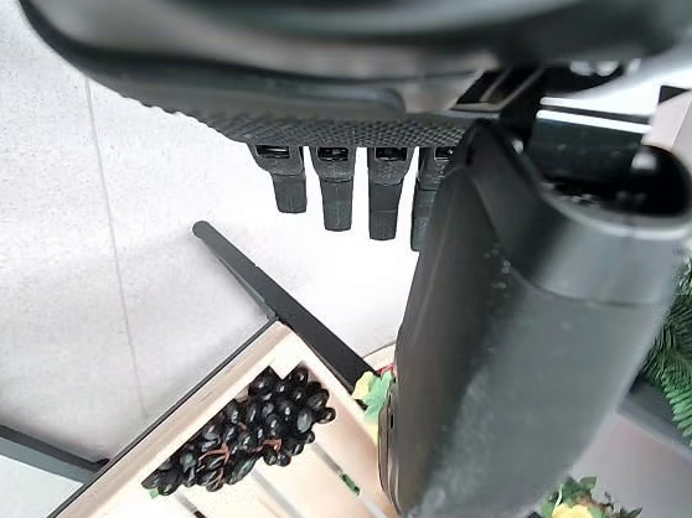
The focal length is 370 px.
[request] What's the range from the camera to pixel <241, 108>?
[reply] 6.3 cm.
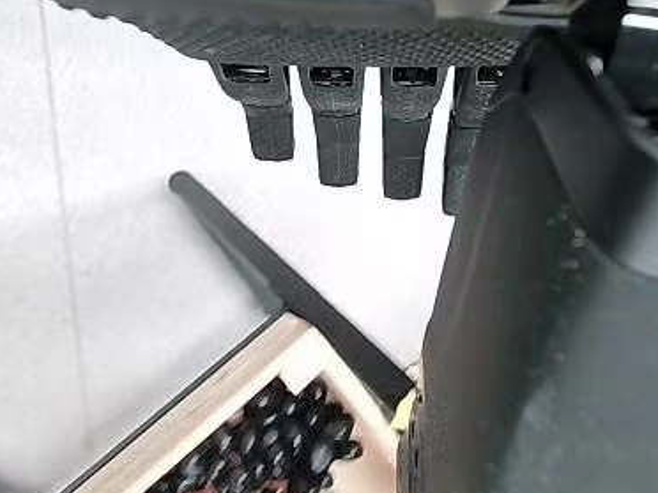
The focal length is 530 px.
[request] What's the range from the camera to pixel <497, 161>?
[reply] 6.3 cm.
